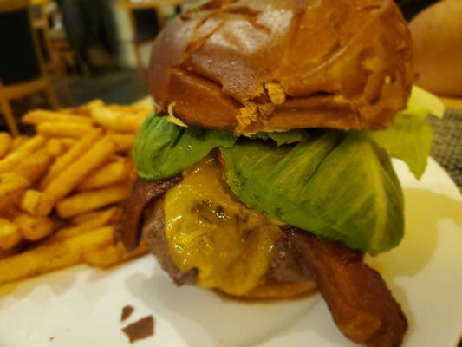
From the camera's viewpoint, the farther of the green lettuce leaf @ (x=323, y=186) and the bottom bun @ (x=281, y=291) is the bottom bun.
